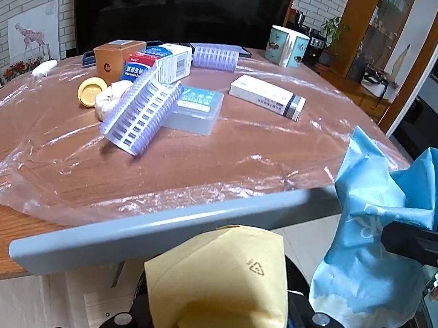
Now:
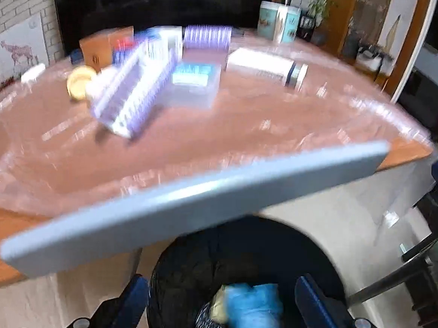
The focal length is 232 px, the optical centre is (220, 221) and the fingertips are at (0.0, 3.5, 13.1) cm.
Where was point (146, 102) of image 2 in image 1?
[152, 124]
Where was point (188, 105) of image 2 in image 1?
[190, 129]
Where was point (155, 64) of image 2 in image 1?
[163, 89]
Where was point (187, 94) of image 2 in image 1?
[189, 118]
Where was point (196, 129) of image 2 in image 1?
[194, 154]
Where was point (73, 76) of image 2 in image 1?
[85, 84]
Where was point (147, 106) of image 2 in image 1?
[152, 127]
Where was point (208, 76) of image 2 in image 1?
[211, 106]
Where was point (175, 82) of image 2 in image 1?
[180, 107]
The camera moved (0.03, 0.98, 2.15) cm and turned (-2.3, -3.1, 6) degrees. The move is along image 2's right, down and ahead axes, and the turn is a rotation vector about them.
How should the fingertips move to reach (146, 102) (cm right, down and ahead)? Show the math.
In image 1: (152, 124)
Lens distortion: too large to triangulate
Estimated depth ≈ 14.9 cm
Right of the camera ≈ -5.5 cm
Down from the camera ≈ -8.8 cm
Offset = (right, down, depth) − fingertips = (-5.5, -8.8, 14.9) − (0.0, 3.5, 13.1) = (-5.5, -12.3, 1.8) cm
Is that point where the fingertips would close? no
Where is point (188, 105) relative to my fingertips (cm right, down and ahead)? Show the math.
In image 1: (190, 129)
Lens distortion: too large to triangulate
Estimated depth ≈ 18.7 cm
Right of the camera ≈ -2.8 cm
Down from the camera ≈ -10.4 cm
Offset = (right, down, depth) − fingertips = (-2.8, -10.4, 18.7) − (0.0, 3.5, 13.1) = (-2.8, -13.9, 5.6) cm
Is that point where the fingertips would close? no
